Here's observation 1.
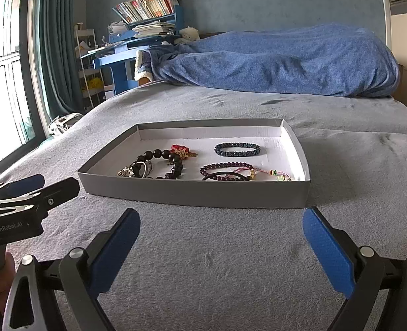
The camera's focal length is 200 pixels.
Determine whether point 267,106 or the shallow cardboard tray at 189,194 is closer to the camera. the shallow cardboard tray at 189,194
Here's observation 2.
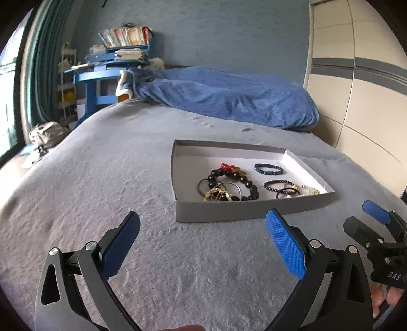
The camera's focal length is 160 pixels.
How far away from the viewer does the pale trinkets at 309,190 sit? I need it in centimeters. 27.0 cm
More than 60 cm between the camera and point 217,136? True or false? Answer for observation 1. false
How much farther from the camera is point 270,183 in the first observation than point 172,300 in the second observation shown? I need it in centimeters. 8.8 cm
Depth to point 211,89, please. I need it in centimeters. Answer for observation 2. 89.5 cm
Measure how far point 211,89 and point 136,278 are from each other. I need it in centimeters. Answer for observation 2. 99.1 cm
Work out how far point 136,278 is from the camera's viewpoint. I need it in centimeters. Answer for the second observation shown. 10.8 cm
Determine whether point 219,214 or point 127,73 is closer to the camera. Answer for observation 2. point 219,214
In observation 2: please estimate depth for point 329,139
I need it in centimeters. 123.1 cm
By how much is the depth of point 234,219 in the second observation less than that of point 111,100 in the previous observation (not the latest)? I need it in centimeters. 51.6 cm
